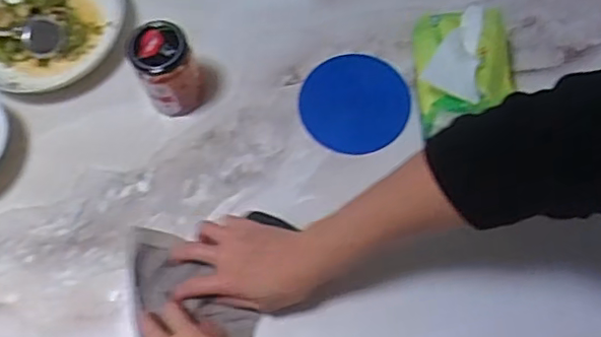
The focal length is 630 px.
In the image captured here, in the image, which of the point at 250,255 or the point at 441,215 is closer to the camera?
the point at 441,215

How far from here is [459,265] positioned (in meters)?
0.672

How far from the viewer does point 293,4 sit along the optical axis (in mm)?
799

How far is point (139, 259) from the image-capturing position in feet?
2.196

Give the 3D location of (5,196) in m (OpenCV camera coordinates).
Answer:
(-0.343, 0.032, 0.733)

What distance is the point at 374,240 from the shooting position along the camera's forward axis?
556 mm

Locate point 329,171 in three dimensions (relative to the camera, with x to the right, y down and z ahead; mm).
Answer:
(33, 3, 718)

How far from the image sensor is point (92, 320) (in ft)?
2.185

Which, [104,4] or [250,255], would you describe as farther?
[104,4]

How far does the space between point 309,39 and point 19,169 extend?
0.381 m

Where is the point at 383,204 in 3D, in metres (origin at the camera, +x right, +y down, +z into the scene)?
(0.070, 0.031, 0.536)

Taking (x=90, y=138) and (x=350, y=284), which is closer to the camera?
(x=350, y=284)

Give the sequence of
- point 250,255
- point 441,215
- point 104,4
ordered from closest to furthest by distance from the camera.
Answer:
point 441,215 < point 250,255 < point 104,4

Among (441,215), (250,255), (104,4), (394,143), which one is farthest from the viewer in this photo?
(104,4)

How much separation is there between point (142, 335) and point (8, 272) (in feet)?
0.607

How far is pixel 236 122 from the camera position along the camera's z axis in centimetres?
74.4

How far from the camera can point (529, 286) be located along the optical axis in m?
0.662

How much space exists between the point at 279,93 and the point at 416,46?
0.170 metres

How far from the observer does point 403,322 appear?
0.670 m

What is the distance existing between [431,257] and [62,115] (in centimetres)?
46.5

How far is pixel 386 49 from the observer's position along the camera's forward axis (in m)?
0.774

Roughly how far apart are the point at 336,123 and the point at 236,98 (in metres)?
0.123

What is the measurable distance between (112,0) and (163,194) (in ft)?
0.881
